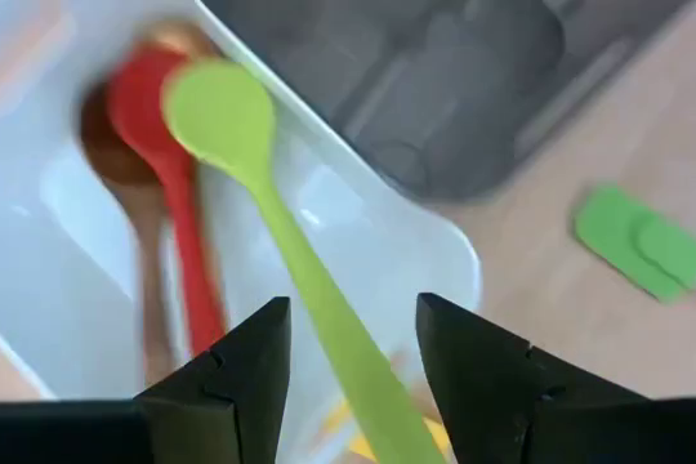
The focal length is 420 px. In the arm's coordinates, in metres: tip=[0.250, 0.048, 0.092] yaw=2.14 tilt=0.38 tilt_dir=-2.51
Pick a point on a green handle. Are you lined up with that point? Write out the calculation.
Green handle: pixel (389, 418)
Going straight down, the gripper lands at: (345, 299)
Offset right in the picture: about 0.012 m
Offset up in the picture: about -0.033 m
Picture right, in the arm's axes = (cos(yaw), sin(yaw)) = (cos(2.14), sin(2.14)) = (-0.539, 0.842)
Picture up, in the arm's axes = (-sin(yaw), cos(yaw)) = (-0.842, -0.539)
Move = offset right * picture right + offset up * picture up = 0.012 * (-0.539, 0.842) + (-0.033) * (-0.842, -0.539) = (0.021, 0.028) m
New position = tip + move = (0.250, 0.048) + (0.021, 0.028) = (0.271, 0.076) m
Length of the move = sqrt(0.021^2 + 0.028^2) = 0.035 m
Lined up (within 0.02 m)? 0.035 >= 0.02, so no
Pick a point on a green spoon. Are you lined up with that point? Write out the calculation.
Green spoon: pixel (218, 107)
Going straight down, the gripper lands at: (345, 299)
Offset right in the picture: about -0.046 m
Offset up in the picture: about 0.069 m
Picture right, in the arm's axes = (cos(yaw), sin(yaw)) = (cos(2.14), sin(2.14)) = (-0.539, 0.842)
Picture up, in the arm's axes = (-sin(yaw), cos(yaw)) = (-0.842, -0.539)
Move = offset right * picture right + offset up * picture up = -0.046 * (-0.539, 0.842) + 0.069 * (-0.842, -0.539) = (-0.033, -0.076) m
New position = tip + move = (0.250, 0.048) + (-0.033, -0.076) = (0.217, -0.028) m
Length of the move = sqrt((-0.033)^2 + (-0.076)^2) = 0.083 m
Lined up (within 0.02 m)? 0.083 >= 0.02, so no
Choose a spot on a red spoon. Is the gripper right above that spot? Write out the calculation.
Red spoon: pixel (134, 90)
Going straight down, the gripper lands at: (345, 299)
Offset right in the picture: about -0.090 m
Offset up in the picture: about 0.085 m
Picture right, in the arm's axes = (cos(yaw), sin(yaw)) = (cos(2.14), sin(2.14)) = (-0.539, 0.842)
Picture up, in the arm's axes = (-sin(yaw), cos(yaw)) = (-0.842, -0.539)
Move = offset right * picture right + offset up * picture up = -0.090 * (-0.539, 0.842) + 0.085 * (-0.842, -0.539) = (-0.023, -0.122) m
New position = tip + move = (0.250, 0.048) + (-0.023, -0.122) = (0.227, -0.074) m
Length of the move = sqrt((-0.023)^2 + (-0.122)^2) = 0.124 m
Lined up (within 0.02 m)? 0.124 >= 0.02, so no
